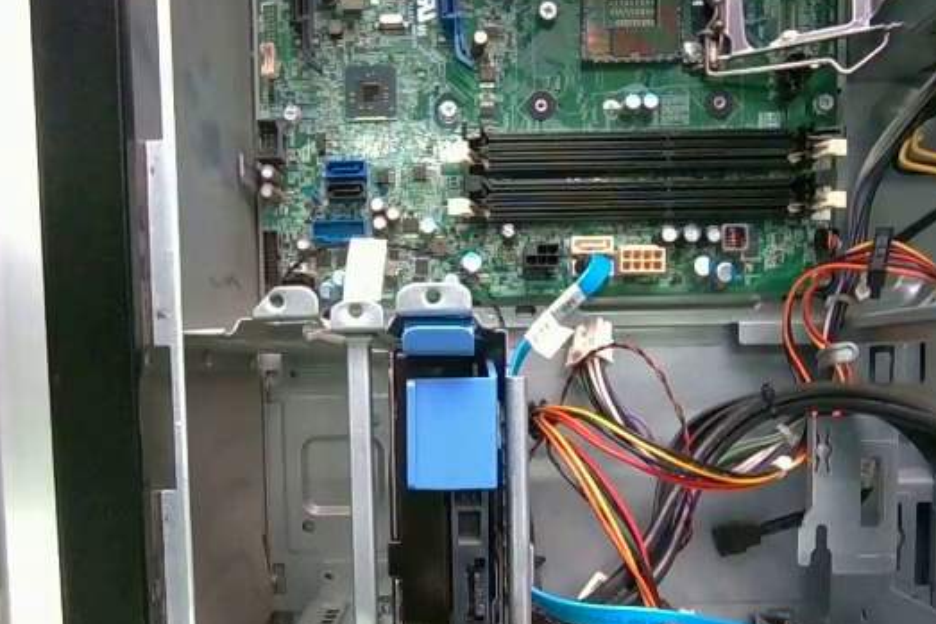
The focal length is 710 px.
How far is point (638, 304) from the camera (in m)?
0.31
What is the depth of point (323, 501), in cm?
32.5
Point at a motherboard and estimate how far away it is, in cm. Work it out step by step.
Position in the image: (514, 127)
Opposite edges: (258, 140), (824, 140)
Size in pixels = 824 - 258 = 566 px
True size ≈ 23.3 cm
Depth = focal length × true size / size in pixels = 710 × 23.3 / 566 = 29.2 cm
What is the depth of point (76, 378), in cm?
15.0
